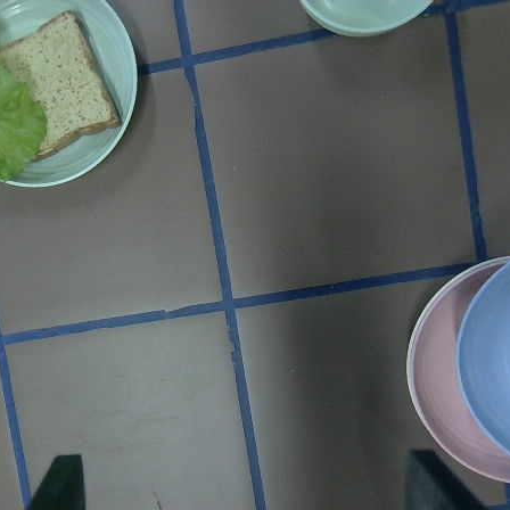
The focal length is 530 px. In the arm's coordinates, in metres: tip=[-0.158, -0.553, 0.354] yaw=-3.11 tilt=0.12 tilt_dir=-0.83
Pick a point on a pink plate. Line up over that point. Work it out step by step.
Pink plate: at (441, 406)
Going straight down, the gripper lands at: (244, 324)
Error right in the picture ≈ 0.184 m
Error up in the picture ≈ -0.079 m
Picture right, in the arm's axes = (cos(yaw), sin(yaw)) = (cos(-3.11), sin(-3.11)) = (-1.000, -0.032)
Picture up, in the arm's axes = (-sin(yaw), cos(yaw)) = (0.032, -1.000)
Move = error right · picture right + error up · picture up = 0.184 · (-1.000, -0.032) + (-0.079) · (0.032, -1.000) = (-0.187, 0.073) m
Goal = tip + move = (-0.158, -0.553) + (-0.187, 0.073) = (-0.345, -0.480) m
Distance to move = √((-0.187)² + 0.073²) = 0.201 m
Lined up already (within 0.02 m)? 0.201 ≥ 0.02, so no
